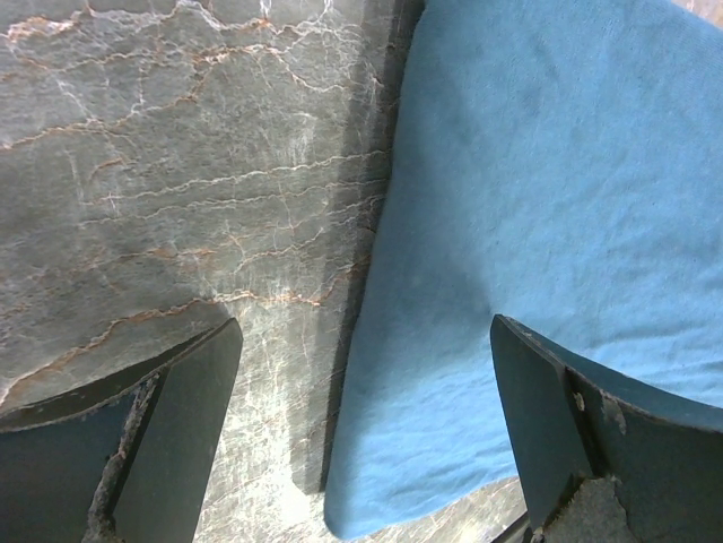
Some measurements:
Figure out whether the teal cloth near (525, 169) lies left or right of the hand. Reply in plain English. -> That's right.
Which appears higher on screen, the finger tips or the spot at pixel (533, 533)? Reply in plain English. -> In the picture, the finger tips appear higher than the spot at pixel (533, 533).
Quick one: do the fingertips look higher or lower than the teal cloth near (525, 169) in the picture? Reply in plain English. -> The fingertips are lower in the picture.
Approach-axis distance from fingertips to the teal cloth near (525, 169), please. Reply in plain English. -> Estimated 54 millimeters.
